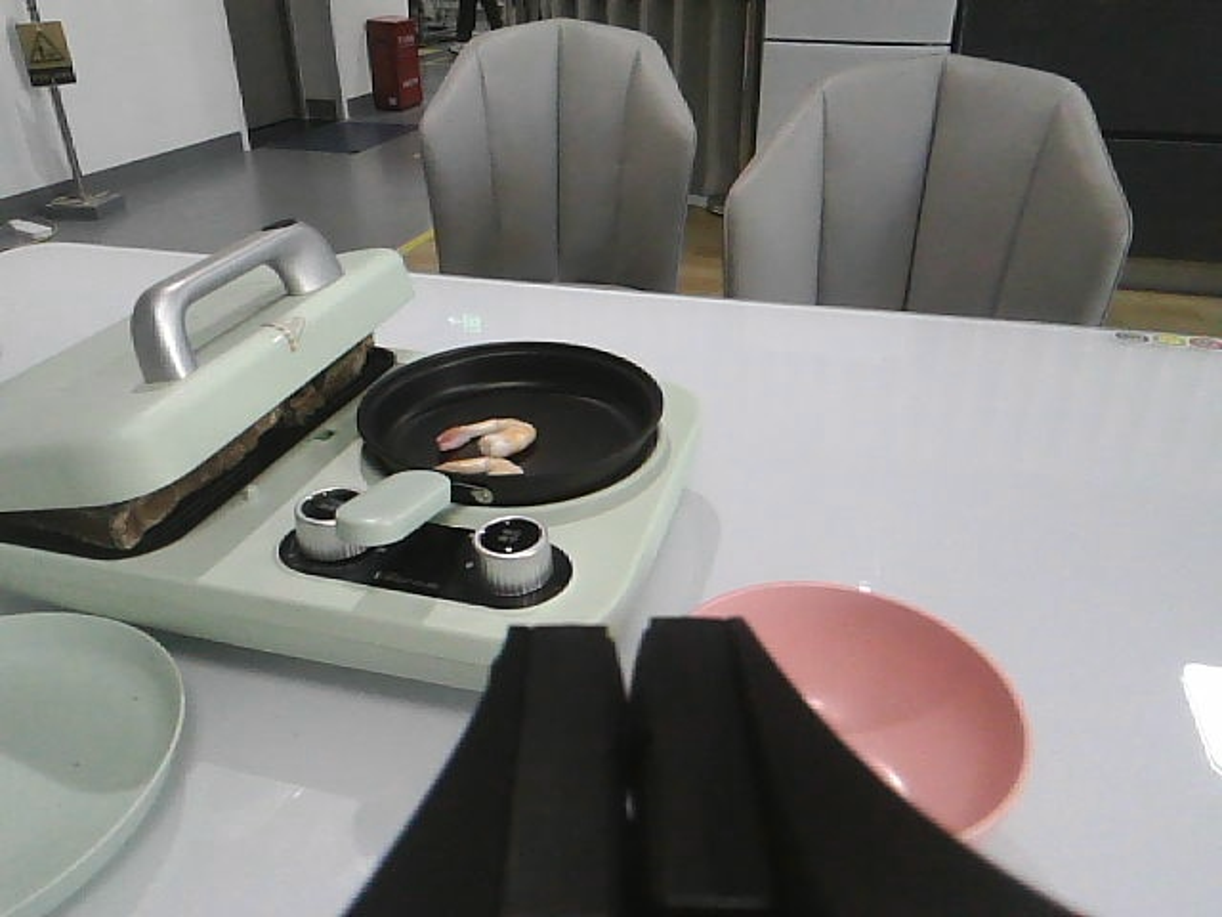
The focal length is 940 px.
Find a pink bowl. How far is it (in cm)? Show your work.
Location: (913, 698)
Endpoints: (782, 583), (1017, 791)
Size in pixels = √((1017 − 782)² + (791 − 583)²) = 314 px
Actual size ≈ 11.9 cm
Distance = focal length × actual size / size in pixels = 940 × 11.9 / 314 = 35.6 cm
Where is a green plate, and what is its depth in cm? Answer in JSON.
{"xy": [90, 688], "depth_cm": 41.9}
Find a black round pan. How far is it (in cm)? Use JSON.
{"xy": [592, 402], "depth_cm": 55.7}
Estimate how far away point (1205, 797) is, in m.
0.373
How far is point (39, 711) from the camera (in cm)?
40.7
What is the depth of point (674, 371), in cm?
73.0
